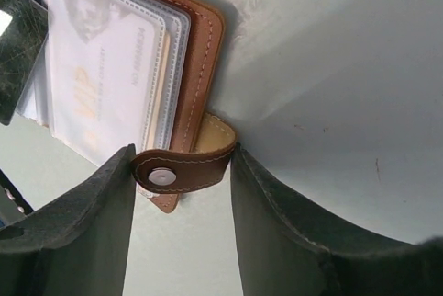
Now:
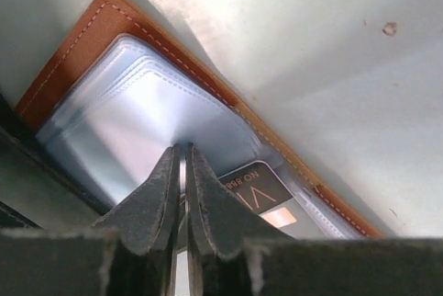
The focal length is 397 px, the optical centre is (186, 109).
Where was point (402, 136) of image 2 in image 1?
out of view
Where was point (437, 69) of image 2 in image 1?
out of view
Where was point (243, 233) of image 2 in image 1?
on the gripper
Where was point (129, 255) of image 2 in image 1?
on the gripper
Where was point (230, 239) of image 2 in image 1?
on the gripper
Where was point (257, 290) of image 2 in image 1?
on the gripper
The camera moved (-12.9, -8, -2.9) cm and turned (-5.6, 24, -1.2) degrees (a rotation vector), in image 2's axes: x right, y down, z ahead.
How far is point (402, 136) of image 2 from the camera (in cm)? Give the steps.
Same point in image 1: out of view, so can't triangulate
Estimated depth ≈ 13.1 cm
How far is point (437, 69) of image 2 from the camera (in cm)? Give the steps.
Same point in image 1: out of view, so can't triangulate
Estimated depth ≈ 11.6 cm
